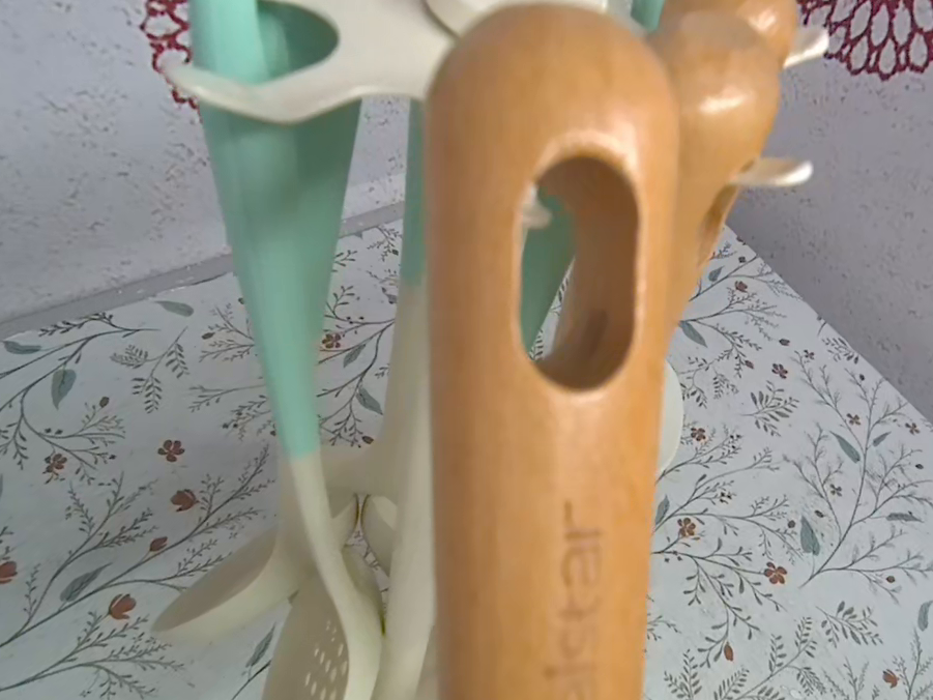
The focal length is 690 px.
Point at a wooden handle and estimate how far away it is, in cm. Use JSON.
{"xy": [552, 100], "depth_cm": 4.7}
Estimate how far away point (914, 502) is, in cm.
60.8
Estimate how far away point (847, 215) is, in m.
0.720
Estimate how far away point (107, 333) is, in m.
0.529
